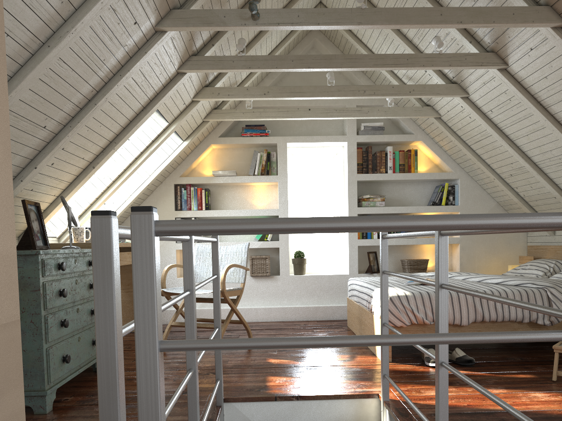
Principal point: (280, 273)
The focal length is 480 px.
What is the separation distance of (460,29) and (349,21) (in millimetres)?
1082

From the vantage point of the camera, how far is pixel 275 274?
5.03m

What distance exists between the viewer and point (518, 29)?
9.09 ft

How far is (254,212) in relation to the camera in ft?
15.8

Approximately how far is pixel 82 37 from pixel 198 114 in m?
2.03

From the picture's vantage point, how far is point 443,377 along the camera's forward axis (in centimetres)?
155

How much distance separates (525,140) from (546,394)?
2.09 metres

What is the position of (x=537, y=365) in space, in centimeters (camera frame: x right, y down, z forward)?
(156, 56, 293)

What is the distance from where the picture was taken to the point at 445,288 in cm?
149

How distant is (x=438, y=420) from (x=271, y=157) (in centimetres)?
370

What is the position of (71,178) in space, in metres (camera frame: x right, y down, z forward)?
(-1.33, -0.60, 3.06)

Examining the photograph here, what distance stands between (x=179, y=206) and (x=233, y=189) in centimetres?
59

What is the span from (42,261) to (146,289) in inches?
71.6

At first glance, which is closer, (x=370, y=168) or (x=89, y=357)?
(x=89, y=357)

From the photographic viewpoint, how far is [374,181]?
4.90 m

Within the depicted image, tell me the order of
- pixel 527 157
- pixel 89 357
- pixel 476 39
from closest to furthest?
pixel 89 357
pixel 476 39
pixel 527 157

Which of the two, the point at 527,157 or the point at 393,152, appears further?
the point at 393,152

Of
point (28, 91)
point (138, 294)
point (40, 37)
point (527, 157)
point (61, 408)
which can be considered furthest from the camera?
point (527, 157)

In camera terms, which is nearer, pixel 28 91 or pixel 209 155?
pixel 28 91

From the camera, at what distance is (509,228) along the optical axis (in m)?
0.70

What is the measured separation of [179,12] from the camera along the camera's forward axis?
2.43 m

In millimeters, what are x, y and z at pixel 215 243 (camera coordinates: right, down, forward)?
(-306, -142, 2270)

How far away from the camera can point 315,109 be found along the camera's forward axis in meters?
4.25
